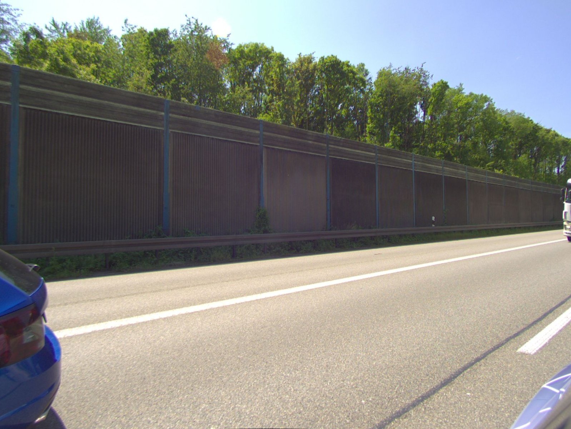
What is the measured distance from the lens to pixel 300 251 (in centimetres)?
1320

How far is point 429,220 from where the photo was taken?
75.5 feet

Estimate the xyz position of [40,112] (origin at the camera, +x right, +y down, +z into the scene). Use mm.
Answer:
(-6468, -2577, 9027)

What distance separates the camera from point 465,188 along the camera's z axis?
26775mm

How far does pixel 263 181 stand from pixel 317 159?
3.31 metres

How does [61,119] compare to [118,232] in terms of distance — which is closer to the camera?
[61,119]

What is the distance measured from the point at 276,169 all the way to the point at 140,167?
557 centimetres

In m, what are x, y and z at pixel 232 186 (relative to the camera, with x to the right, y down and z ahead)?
(-1.99, -0.99, 13.01)

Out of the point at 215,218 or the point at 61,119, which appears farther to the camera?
the point at 215,218

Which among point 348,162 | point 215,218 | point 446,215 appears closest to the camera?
point 215,218

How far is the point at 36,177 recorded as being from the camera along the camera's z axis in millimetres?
8948

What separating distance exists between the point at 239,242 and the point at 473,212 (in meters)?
22.6

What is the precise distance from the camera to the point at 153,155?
11075 millimetres

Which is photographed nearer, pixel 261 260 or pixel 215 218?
pixel 261 260

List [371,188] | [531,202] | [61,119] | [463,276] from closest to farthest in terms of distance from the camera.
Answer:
[463,276], [61,119], [371,188], [531,202]

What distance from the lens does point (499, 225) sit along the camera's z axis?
1074 inches

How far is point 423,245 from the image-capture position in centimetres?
1662

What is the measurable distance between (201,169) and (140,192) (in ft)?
7.43

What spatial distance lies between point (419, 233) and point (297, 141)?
946cm

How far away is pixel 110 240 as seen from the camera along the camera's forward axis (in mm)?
8718

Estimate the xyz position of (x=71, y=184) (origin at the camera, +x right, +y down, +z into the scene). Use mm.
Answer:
(-5883, -798, 9476)

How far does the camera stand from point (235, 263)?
10.0 m

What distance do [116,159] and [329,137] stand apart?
995cm
